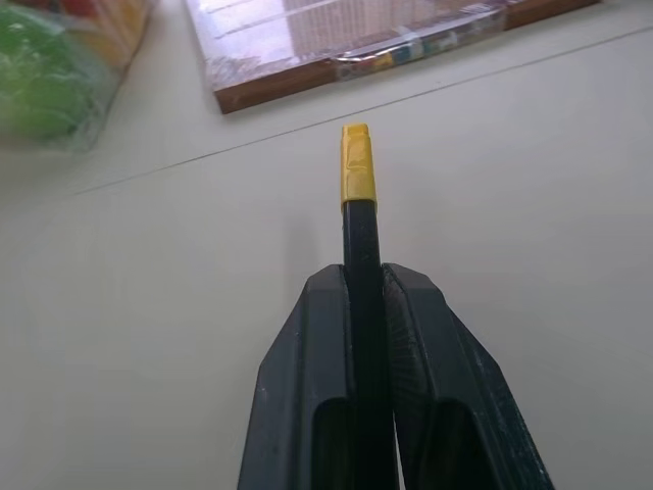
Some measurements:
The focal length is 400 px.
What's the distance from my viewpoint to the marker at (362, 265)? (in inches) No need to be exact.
roughly 4 inches
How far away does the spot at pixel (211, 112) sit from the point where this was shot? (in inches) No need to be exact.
roughly 11 inches
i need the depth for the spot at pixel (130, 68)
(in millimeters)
roughly 347 millimeters
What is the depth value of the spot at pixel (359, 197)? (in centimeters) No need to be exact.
roughly 11 centimeters
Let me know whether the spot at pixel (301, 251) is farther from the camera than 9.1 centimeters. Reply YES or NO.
YES
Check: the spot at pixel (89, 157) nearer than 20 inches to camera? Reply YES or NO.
YES
